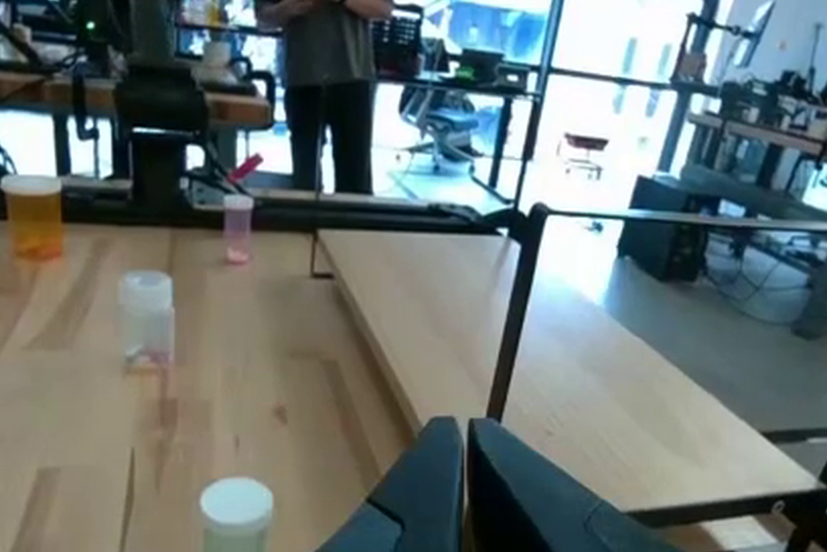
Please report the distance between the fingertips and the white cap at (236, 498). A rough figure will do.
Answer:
Close to 16 cm.
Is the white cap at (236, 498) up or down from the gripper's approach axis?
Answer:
The gripper should go down.
